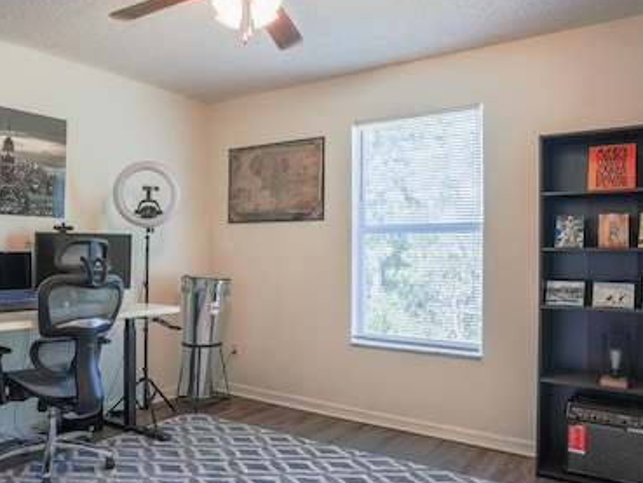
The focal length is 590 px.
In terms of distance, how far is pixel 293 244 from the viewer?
4591mm

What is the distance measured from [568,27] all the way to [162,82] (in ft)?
9.01

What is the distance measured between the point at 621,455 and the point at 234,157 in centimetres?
332

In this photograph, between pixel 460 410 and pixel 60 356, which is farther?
pixel 460 410

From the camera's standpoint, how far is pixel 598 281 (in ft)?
11.3

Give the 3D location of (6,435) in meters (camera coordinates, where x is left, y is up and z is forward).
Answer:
(1.96, -1.21, 3.47)

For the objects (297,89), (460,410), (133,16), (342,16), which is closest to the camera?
(133,16)

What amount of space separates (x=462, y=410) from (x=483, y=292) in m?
0.76

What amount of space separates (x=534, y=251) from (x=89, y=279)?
255cm

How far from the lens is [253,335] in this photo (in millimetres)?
4772

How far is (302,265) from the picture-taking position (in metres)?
4.55

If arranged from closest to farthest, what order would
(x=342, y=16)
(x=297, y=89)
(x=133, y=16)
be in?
(x=133, y=16), (x=342, y=16), (x=297, y=89)

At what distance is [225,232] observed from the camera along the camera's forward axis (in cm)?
495

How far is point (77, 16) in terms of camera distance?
3.11 metres

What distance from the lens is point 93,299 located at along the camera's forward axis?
2912mm

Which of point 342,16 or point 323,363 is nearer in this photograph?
point 342,16

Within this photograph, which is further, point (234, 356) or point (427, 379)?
point (234, 356)

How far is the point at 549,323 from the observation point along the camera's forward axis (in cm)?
355

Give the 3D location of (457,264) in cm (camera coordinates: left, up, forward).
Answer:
(-86, -15, 397)

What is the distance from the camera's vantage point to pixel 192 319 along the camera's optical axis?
14.8ft

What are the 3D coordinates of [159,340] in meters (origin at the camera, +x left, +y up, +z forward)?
(1.29, -0.79, 4.57)

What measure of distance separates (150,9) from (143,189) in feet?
6.56

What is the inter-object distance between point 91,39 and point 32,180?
0.98 meters
